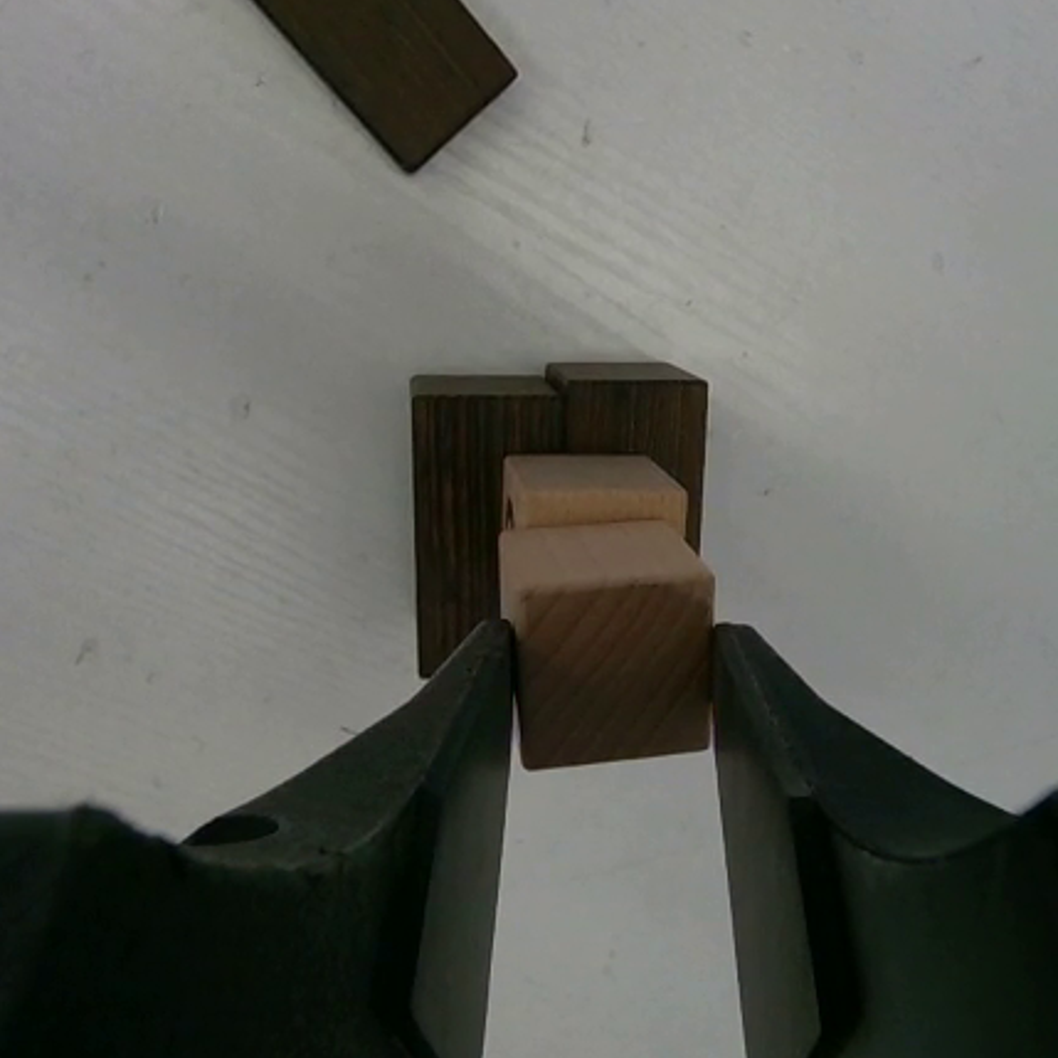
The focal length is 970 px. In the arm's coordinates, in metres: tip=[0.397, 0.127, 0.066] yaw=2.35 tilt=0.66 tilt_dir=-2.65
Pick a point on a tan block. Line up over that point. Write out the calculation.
Tan block: at (605, 627)
Spot straight below the gripper: (619, 620)
Error right in the image ~ -0.004 m
Error up in the image ~ 0.003 m
Image right, in the arm's axes = (cos(yaw), sin(yaw)) = (cos(2.35), sin(2.35)) = (-0.703, 0.711)
Image up, in the arm's axes = (-sin(yaw), cos(yaw)) = (-0.711, -0.703)
Move = error right * image right + error up * image up = -0.004 * (-0.703, 0.711) + 0.003 * (-0.711, -0.703) = (0.001, -0.005) m
Goal = tip + move = (0.397, 0.127) + (0.001, -0.005) = (0.398, 0.122) m
Distance to move = sqrt(0.001**2 + (-0.005)**2) = 0.005 m
Lined up before the move (within 0.02 m)? 0.005 < 0.02, so yes
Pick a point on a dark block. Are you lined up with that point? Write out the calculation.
Dark block: at (469, 489)
Spot straight below the gripper: (619, 620)
Error right in the image ~ -0.019 m
Error up in the image ~ 0.009 m
Image right, in the arm's axes = (cos(yaw), sin(yaw)) = (cos(2.35), sin(2.35)) = (-0.703, 0.711)
Image up, in the arm's axes = (-sin(yaw), cos(yaw)) = (-0.711, -0.703)
Move = error right * image right + error up * image up = -0.019 * (-0.703, 0.711) + 0.009 * (-0.711, -0.703) = (0.007, -0.020) m
Goal = tip + move = (0.397, 0.127) + (0.007, -0.020) = (0.404, 0.107) m
Distance to move = sqrt(0.007**2 + (-0.020)**2) = 0.021 m
Lined up (within 0.02 m)? 0.021 >= 0.02, so no
